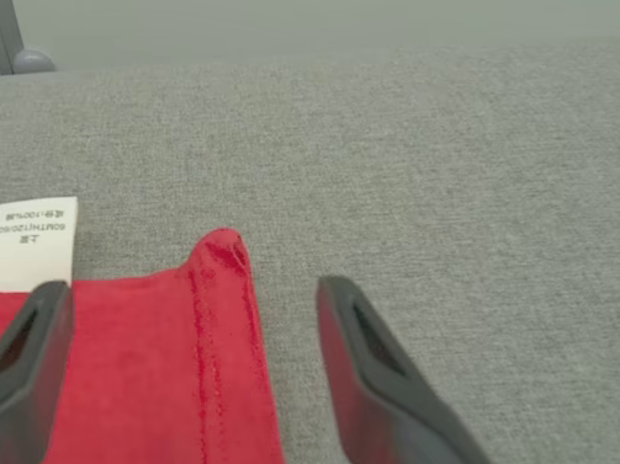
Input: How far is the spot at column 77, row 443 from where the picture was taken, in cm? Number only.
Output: 14.1
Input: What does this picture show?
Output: It shows a robot gripper's two dark fingers over a red cloth with a white tag, on a grey fabric-like surface.
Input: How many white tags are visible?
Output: One.
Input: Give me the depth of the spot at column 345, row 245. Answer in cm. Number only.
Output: 20.9
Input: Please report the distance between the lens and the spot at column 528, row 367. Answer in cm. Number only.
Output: 18.3
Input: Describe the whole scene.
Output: A piece of red fabric with a stitched seam lies on a grey woven surface, with a white printed tag at its edge on the left. Two dark gripper fingers reach in from the bottom of the view, one on each side of much of the red fabric. A plain pale grey-green area runs along the top.
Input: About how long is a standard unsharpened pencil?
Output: About 19 centimetres.
